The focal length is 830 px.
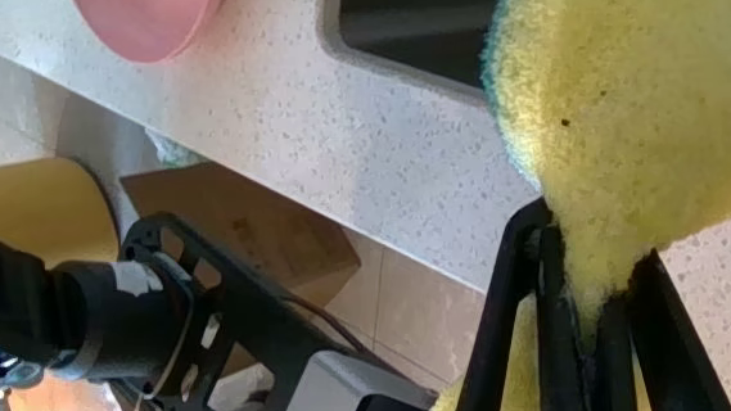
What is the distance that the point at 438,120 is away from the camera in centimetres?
44.2

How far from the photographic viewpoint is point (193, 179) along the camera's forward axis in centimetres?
169.4

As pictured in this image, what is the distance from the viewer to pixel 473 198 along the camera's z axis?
1.425 feet

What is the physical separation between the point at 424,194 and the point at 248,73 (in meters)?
0.160

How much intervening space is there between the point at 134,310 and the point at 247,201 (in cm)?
111.9

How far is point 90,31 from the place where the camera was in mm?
673

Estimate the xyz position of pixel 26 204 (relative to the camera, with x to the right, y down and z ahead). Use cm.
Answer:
(-84.6, 0.4, 226.7)

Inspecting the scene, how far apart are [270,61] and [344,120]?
0.234 ft

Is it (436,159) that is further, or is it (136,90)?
(136,90)

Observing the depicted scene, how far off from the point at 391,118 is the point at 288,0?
103 millimetres

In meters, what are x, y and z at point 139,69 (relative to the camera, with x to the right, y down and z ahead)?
(-0.159, -0.096, 0.637)

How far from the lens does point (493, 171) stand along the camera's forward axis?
422 mm

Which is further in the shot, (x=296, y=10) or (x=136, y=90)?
(x=136, y=90)

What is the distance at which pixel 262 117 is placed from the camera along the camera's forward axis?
551 mm

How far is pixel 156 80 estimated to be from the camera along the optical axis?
628 mm

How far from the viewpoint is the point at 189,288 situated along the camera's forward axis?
0.651 m

